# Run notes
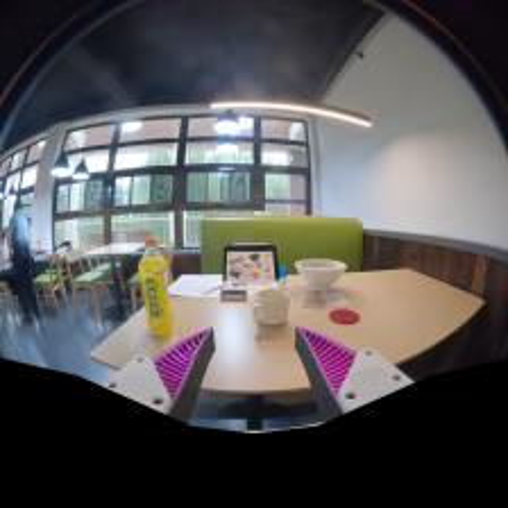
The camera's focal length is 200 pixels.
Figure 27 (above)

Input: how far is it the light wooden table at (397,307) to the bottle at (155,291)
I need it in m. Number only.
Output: 0.71
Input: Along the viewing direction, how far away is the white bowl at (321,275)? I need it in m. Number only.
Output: 0.67
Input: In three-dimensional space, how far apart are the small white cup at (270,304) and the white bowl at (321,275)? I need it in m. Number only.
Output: 0.29
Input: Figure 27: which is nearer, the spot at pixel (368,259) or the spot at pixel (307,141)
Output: spot at pixel (368,259)
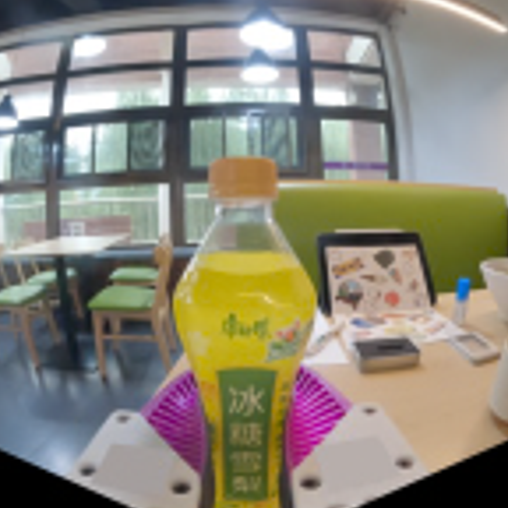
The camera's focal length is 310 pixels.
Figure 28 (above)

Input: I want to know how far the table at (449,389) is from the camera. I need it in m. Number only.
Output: 0.28
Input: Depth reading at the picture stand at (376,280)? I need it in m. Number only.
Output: 0.60
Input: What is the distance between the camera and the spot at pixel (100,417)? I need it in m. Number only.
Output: 1.34
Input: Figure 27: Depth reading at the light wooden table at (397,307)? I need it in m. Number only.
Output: 0.51
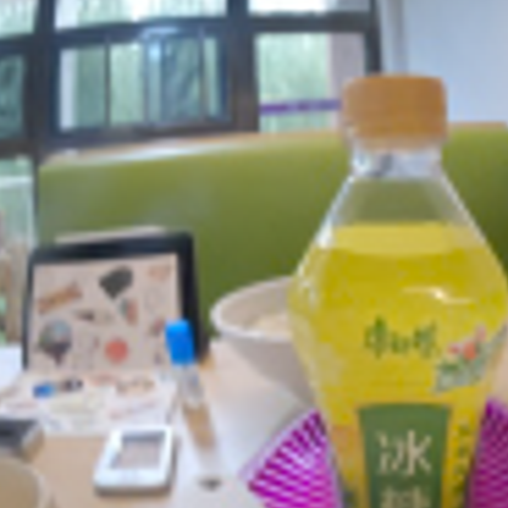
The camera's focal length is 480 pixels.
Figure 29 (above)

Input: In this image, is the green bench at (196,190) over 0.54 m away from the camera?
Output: yes
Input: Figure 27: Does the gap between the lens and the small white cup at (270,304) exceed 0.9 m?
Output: no
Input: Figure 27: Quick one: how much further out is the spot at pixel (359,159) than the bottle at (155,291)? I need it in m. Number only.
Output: 1.46
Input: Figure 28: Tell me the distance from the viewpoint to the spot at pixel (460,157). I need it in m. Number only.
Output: 1.88
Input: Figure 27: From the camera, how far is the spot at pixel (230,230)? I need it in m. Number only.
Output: 1.49
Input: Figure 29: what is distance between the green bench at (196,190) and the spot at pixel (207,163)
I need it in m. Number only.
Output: 0.07
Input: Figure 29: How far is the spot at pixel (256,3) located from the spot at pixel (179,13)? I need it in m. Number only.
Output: 0.53
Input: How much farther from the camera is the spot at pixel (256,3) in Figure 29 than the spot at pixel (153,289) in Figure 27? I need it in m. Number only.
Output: 2.57
